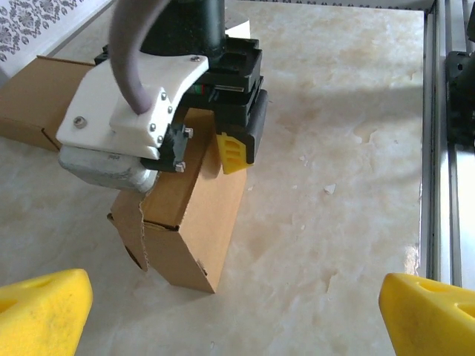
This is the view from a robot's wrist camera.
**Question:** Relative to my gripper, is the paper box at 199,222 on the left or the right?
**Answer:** For alignment with the paper box at 199,222, the direction of travel is left.

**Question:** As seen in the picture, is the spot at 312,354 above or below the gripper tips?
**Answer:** The spot at 312,354 appears below the gripper tips in the picture.

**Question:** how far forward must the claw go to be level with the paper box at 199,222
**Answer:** The approach depth from the fingertips to the paper box at 199,222 is about 114 millimetres.

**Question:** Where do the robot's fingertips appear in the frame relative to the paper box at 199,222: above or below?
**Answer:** The robot's fingertips appear below the paper box at 199,222 in the frame.

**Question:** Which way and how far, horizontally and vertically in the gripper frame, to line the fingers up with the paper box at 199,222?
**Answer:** The sideways and vertical offset from the gripper's axis to the paper box at 199,222 is 27 millimetres left and 53 millimetres down.

